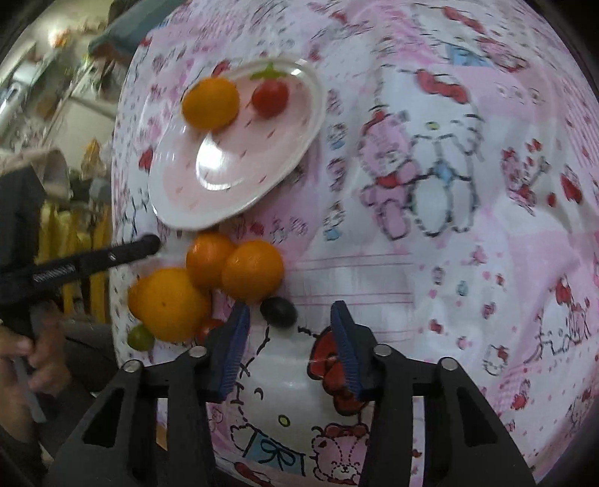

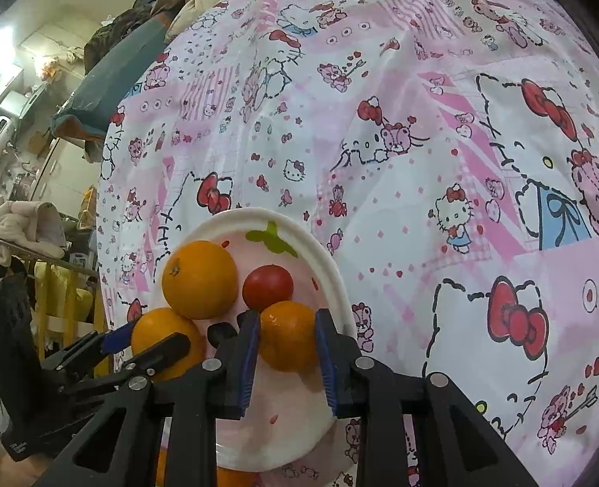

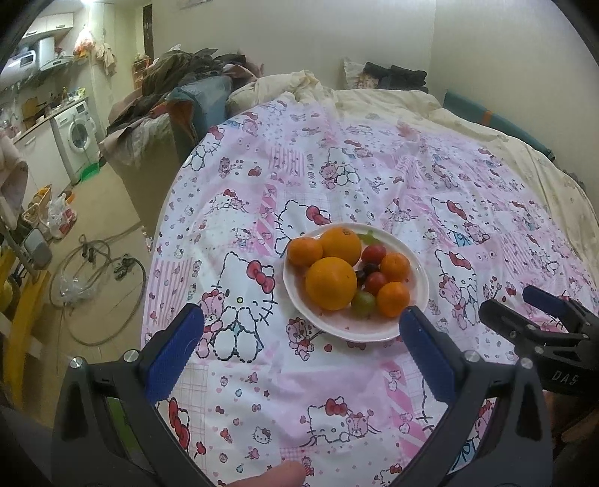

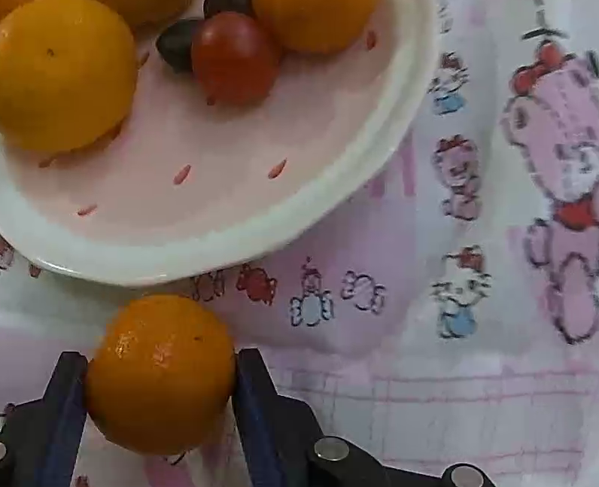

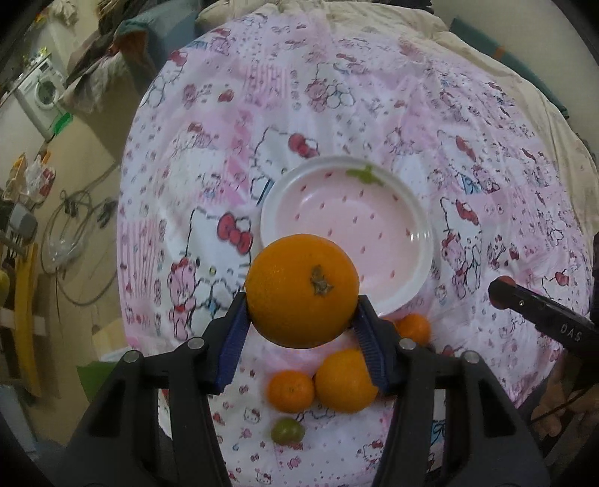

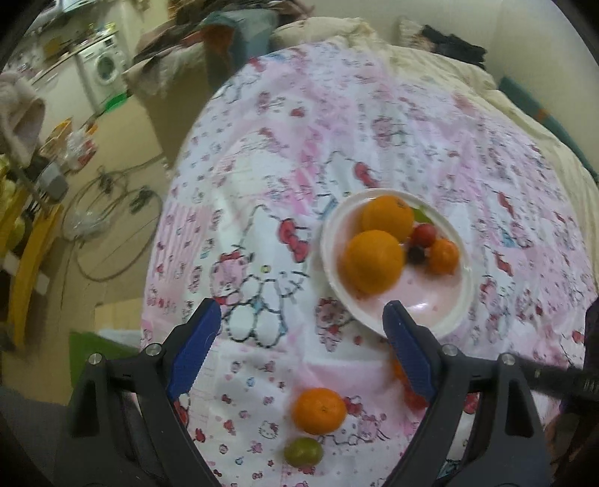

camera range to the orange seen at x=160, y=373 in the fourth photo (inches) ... 4
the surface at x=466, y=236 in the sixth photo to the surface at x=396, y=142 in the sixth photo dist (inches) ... 8
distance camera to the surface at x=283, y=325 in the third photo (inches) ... 10
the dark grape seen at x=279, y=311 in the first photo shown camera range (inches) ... 6
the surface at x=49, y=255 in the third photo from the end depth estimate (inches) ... 5
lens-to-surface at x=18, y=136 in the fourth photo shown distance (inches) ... 6
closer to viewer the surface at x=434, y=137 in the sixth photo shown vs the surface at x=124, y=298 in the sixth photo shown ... surface at x=434, y=137 in the sixth photo shown
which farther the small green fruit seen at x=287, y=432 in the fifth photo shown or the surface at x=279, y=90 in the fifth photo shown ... surface at x=279, y=90 in the fifth photo shown
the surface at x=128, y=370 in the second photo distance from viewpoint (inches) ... 4
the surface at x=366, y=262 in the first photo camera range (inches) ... 5
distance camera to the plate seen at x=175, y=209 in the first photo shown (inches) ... 8
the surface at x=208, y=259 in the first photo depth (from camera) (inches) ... 6
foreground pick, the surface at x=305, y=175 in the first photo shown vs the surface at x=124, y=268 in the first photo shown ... surface at x=305, y=175 in the first photo shown
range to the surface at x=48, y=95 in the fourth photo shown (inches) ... 5
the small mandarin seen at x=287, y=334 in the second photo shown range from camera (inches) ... 5
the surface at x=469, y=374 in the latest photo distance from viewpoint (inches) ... 2
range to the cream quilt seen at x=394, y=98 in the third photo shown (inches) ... 43
